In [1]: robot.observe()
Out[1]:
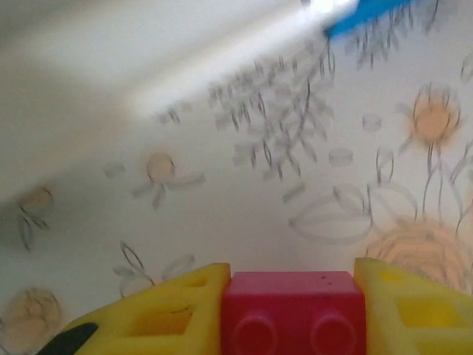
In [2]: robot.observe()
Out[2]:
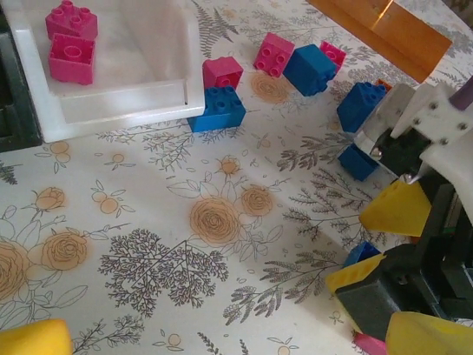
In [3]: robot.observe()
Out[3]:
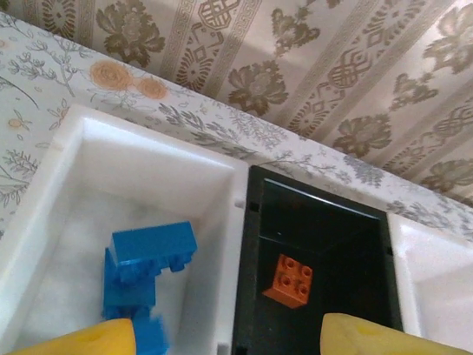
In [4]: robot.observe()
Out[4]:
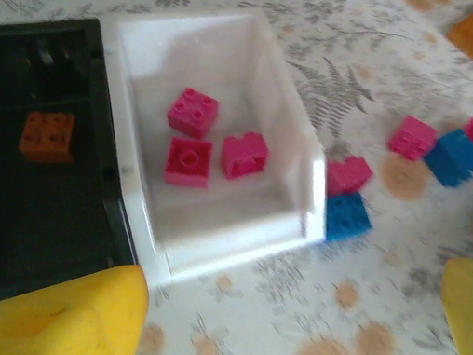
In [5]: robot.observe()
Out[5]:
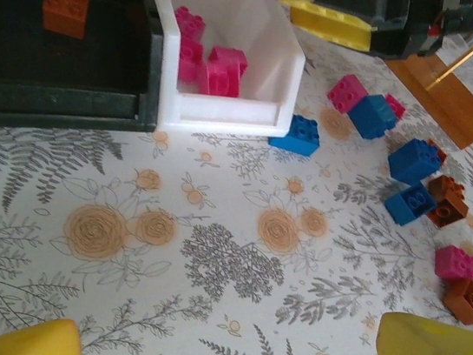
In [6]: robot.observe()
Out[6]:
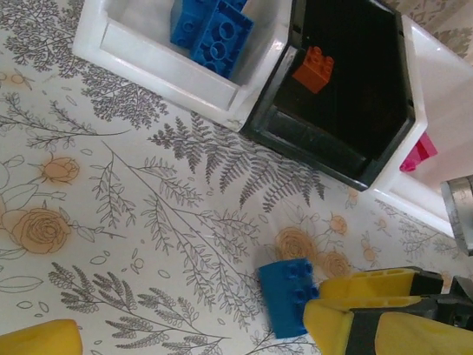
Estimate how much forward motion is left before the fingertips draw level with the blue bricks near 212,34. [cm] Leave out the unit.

22.3

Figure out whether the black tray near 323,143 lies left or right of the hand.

right

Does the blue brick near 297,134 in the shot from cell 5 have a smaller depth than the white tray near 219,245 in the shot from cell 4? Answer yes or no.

No

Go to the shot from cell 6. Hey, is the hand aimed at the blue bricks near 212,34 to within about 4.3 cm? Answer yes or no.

No

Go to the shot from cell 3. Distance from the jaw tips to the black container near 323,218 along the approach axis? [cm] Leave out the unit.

16.7

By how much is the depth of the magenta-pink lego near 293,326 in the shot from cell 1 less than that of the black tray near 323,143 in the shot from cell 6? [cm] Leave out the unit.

18.9

